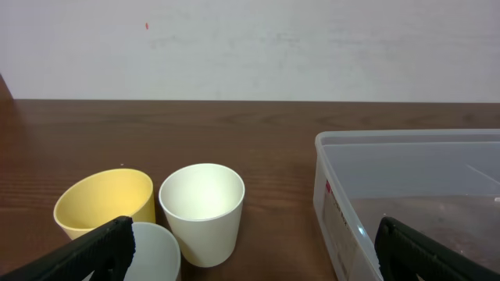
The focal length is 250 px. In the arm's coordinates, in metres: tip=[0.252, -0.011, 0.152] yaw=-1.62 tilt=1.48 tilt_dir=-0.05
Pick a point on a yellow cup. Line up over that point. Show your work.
Yellow cup: at (112, 194)
Spot straight below the gripper: below the picture
Error right in the picture: about -0.140 m
Error up in the picture: about 0.128 m
Picture right, in the arm's axes = (cos(yaw), sin(yaw)) = (cos(-1.62), sin(-1.62)) = (-0.049, -0.999)
Picture up, in the arm's axes = (-sin(yaw), cos(yaw)) = (0.999, -0.049)
Move = error right * picture right + error up * picture up = -0.140 * (-0.049, -0.999) + 0.128 * (0.999, -0.049) = (0.135, 0.134) m
Target = tip + move = (0.252, -0.011) + (0.135, 0.134) = (0.387, 0.123) m
Distance to move = sqrt(0.135^2 + 0.134^2) = 0.190 m
Already lined up (within 0.02 m)? 0.190 >= 0.02, so no
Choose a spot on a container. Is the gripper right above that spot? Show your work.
Container: at (417, 176)
Spot straight below the gripper: below the picture
Error right in the picture: about 0.221 m
Error up in the picture: about 0.193 m
Picture right, in the arm's axes = (cos(yaw), sin(yaw)) = (cos(-1.62), sin(-1.62)) = (-0.049, -0.999)
Picture up, in the arm's axes = (-sin(yaw), cos(yaw)) = (0.999, -0.049)
Move = error right * picture right + error up * picture up = 0.221 * (-0.049, -0.999) + 0.193 * (0.999, -0.049) = (0.182, -0.230) m
Target = tip + move = (0.252, -0.011) + (0.182, -0.230) = (0.434, -0.241) m
Distance to move = sqrt(0.182^2 + (-0.230)^2) = 0.293 m
Lined up (within 0.02 m)? 0.293 >= 0.02, so no
